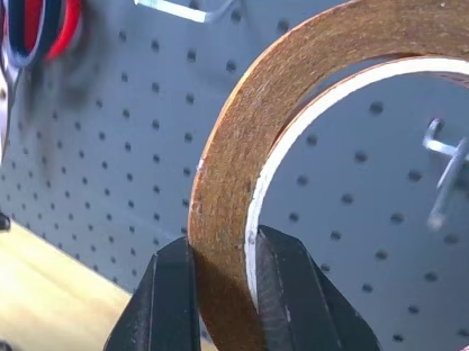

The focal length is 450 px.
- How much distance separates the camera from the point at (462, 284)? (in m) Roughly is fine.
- 0.23 meters.
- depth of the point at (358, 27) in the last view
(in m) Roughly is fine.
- 0.10 meters.
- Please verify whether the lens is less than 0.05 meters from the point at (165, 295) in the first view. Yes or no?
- No.
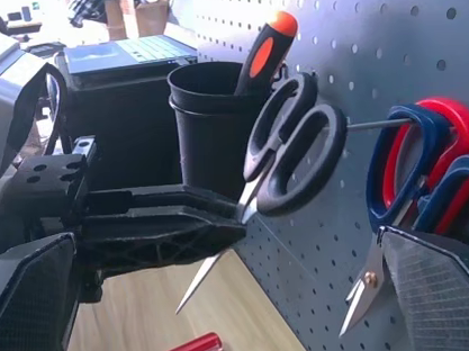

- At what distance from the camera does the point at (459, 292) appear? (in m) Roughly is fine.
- 0.08 meters.
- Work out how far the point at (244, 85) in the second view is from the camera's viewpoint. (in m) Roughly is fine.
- 0.33 meters.
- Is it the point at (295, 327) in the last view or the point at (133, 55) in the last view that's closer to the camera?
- The point at (295, 327) in the last view.
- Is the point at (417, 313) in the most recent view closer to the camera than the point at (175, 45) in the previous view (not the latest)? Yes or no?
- Yes.
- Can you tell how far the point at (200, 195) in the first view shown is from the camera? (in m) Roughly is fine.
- 0.10 meters.
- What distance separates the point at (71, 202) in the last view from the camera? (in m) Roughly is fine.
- 0.18 meters.
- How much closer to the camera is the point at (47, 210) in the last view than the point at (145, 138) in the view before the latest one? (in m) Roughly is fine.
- 0.12 meters.
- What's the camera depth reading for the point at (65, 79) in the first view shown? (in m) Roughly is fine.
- 0.30 meters.
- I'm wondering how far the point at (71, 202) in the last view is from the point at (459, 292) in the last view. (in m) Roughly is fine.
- 0.14 meters.
